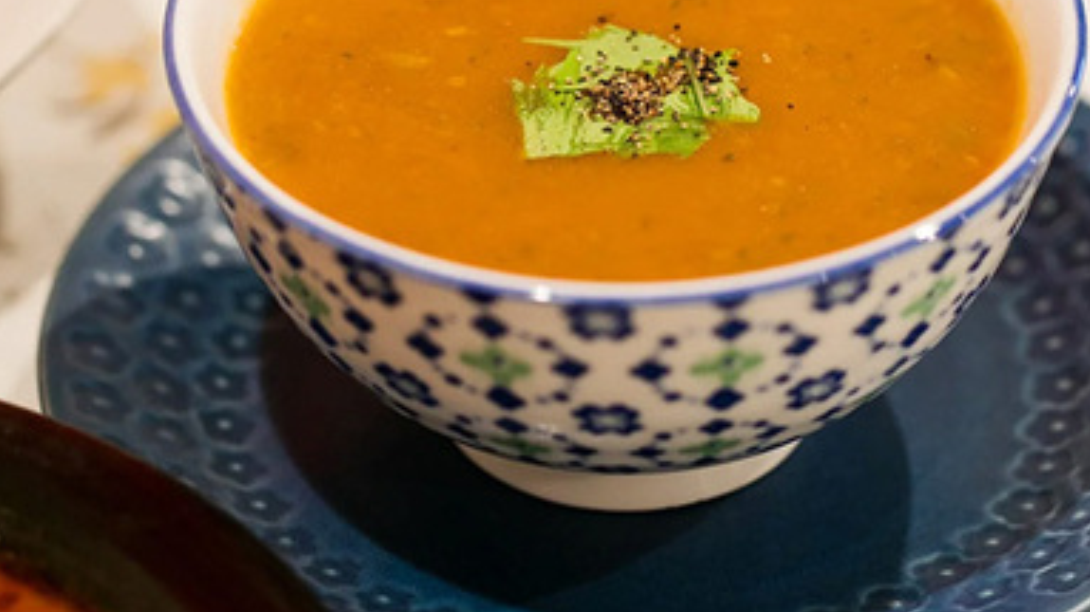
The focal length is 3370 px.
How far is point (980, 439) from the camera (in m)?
0.484
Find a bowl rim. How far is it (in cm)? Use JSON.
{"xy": [624, 291], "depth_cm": 41.7}
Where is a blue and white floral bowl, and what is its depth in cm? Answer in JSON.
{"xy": [627, 340], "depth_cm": 42.2}
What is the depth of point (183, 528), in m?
0.407
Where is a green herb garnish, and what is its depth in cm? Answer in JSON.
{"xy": [627, 98], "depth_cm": 46.3}
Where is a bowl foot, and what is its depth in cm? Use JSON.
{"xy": [630, 482], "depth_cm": 46.6}
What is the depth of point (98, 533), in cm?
41.1
